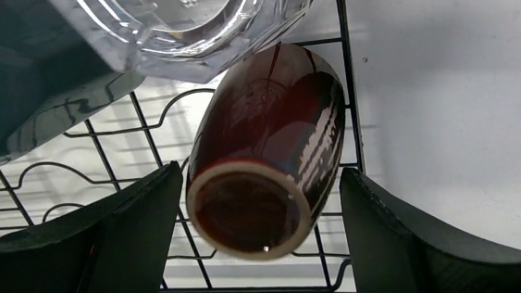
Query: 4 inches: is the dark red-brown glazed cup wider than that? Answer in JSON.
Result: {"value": false}
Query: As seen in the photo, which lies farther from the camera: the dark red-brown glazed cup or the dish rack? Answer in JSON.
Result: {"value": "dish rack"}
